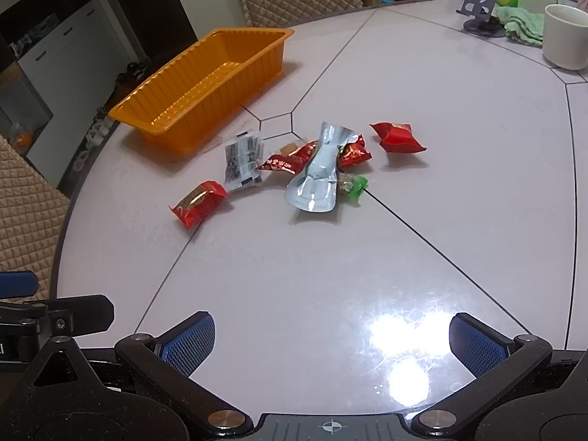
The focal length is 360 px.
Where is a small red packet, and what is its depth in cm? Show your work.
Position in the image: (205, 199)
Endpoints: (191, 191), (210, 215)
Size in the image = √((210 − 191)² + (215 − 191)²) = 31 px
Actual size ≈ 3.3 cm
Distance from the camera = focal length × actual size / size in the image = 360 × 3.3 / 31 = 38.3 cm
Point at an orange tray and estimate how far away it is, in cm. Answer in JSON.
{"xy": [229, 51], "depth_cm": 60.5}
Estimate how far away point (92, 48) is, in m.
2.113
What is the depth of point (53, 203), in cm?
89.5
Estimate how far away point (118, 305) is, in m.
0.348
